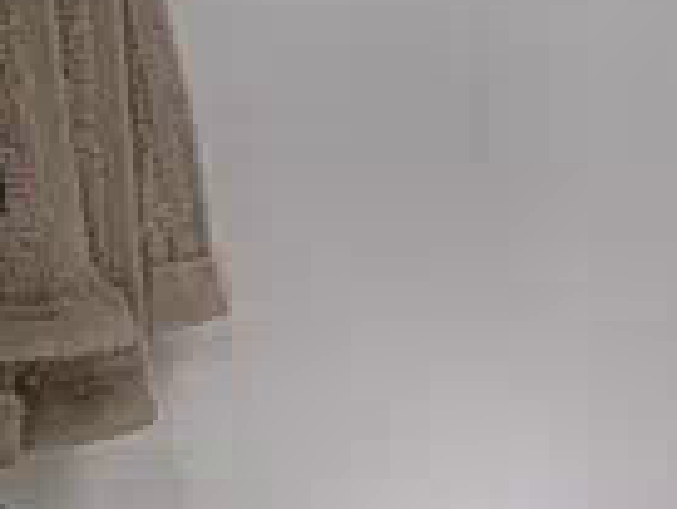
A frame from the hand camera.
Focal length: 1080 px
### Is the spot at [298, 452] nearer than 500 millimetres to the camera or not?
yes

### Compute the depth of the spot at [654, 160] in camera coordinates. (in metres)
0.32

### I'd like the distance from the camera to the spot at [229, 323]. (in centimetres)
25

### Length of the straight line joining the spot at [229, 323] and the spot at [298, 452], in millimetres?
35

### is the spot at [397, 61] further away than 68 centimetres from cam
no

